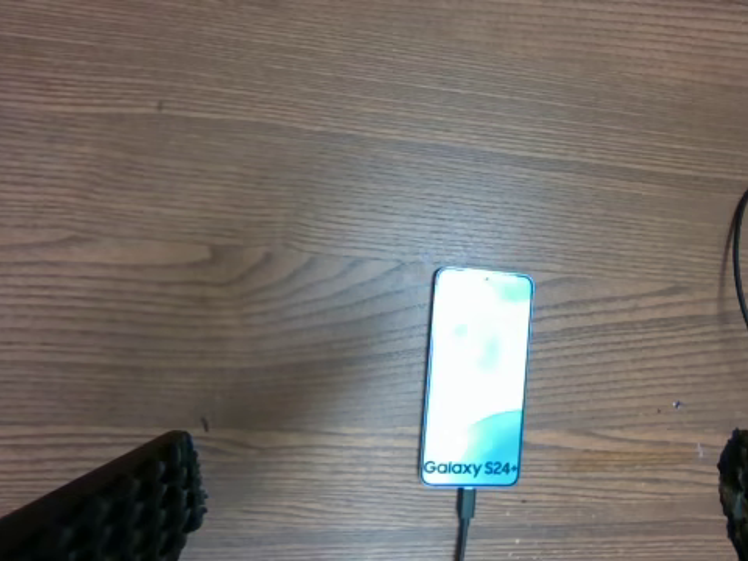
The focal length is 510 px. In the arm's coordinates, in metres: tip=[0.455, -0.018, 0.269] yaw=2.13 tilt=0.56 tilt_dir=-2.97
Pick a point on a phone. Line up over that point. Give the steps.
Phone: pixel (482, 298)
Where the gripper would land: (352, 350)
Error right in the picture ≈ 0.093 m
Error up in the picture ≈ 0.039 m
Picture right, in the arm's axes = (cos(yaw), sin(yaw)) = (cos(2.13), sin(2.13)) = (-0.531, 0.848)
Picture up, in the arm's axes = (-sin(yaw), cos(yaw)) = (-0.848, -0.531)
Move = error right × picture right + error up × picture up = 0.093 × (-0.531, 0.848) + 0.039 × (-0.848, -0.531) = (-0.082, 0.058) m
Goal = tip + move = (0.455, -0.018) + (-0.082, 0.058) = (0.373, 0.040) m
Length of the move = √((-0.082)² + 0.058²) = 0.100 m
Lined up to begin with (within 0.02 m)? 0.100 ≥ 0.02, so no
